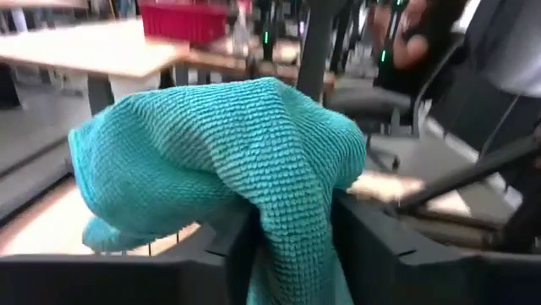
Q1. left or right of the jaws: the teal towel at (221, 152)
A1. left

